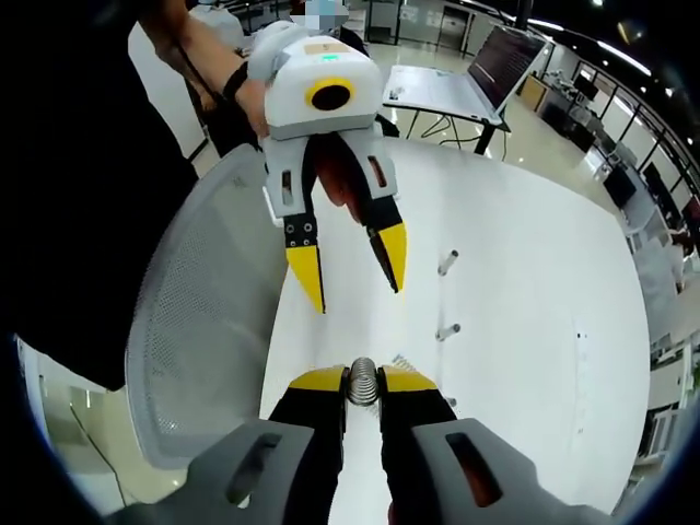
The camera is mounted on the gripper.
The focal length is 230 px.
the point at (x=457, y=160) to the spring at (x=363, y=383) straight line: 56.8 cm.
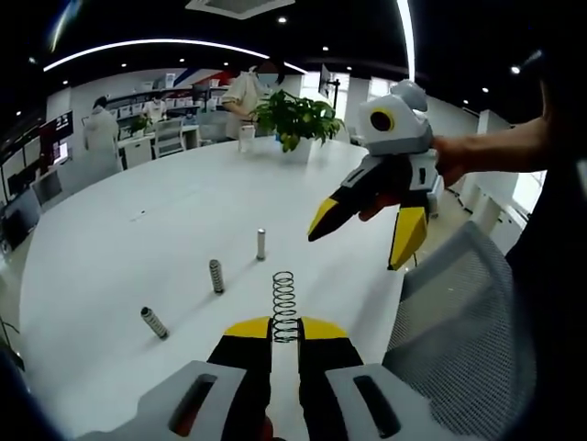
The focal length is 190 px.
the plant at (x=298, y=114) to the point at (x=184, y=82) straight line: 575.7 cm.
